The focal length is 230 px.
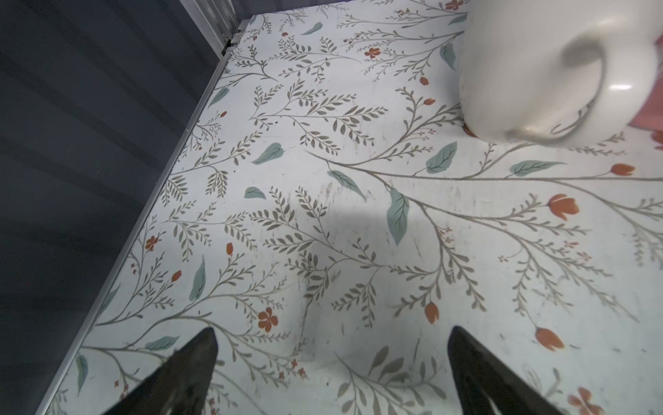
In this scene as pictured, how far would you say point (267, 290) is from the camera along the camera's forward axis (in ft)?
0.558

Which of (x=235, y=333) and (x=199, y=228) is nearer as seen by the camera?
(x=235, y=333)

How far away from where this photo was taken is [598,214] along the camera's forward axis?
0.138m

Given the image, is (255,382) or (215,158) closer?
(255,382)

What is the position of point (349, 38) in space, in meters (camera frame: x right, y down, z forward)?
(0.019, -0.174, 0.256)

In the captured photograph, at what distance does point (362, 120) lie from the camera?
209 millimetres

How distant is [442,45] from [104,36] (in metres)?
0.350

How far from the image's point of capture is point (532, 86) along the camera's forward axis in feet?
0.382

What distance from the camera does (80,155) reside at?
0.786 feet

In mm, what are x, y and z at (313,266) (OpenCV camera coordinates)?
(-14, 39, 169)

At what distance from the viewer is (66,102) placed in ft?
0.742

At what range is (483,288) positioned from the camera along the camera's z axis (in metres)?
0.138

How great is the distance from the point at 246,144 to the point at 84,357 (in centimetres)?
21.0

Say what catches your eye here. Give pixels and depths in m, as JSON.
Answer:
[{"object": "cream mug", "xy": [520, 71], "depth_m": 0.113}]

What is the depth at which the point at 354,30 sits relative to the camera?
0.260 metres

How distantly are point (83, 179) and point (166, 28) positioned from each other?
20.9 cm

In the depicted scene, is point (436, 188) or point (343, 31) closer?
point (436, 188)

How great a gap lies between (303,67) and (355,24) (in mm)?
77
